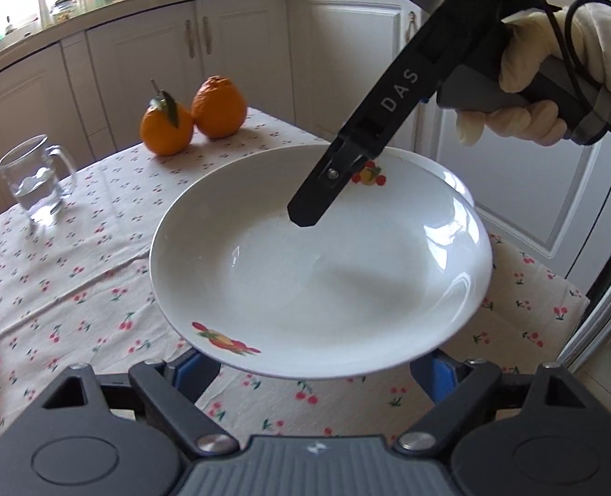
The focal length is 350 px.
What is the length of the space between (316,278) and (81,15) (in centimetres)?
109.2

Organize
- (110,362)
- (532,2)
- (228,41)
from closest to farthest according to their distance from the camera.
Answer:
(532,2) → (110,362) → (228,41)

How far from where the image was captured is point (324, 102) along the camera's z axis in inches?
48.05

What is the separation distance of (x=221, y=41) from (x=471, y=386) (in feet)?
4.20

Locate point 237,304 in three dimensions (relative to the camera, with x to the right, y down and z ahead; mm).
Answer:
(-33, 27, 162)

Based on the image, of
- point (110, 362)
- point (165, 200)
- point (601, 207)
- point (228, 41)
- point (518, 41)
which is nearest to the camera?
point (518, 41)

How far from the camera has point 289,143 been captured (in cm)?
44.3

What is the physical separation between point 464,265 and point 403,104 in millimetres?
82

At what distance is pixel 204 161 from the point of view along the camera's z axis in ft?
1.40

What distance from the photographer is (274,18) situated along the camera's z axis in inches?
43.02

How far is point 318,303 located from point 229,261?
0.05m

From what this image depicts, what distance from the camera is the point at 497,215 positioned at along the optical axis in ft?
2.79

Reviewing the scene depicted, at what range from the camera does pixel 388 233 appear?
203mm

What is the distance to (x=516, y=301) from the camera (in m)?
0.23

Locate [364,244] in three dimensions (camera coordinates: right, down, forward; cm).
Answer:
(3.5, -0.2, 20.0)

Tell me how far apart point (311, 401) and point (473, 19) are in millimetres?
216

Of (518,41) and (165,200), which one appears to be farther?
(165,200)

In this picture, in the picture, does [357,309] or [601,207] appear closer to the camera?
[357,309]

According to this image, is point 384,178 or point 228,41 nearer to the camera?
point 384,178

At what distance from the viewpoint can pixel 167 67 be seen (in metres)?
0.98

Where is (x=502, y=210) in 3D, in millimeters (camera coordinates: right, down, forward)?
(537, -106, 832)

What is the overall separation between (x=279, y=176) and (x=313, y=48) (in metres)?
1.12

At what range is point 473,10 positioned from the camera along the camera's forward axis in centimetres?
11.2
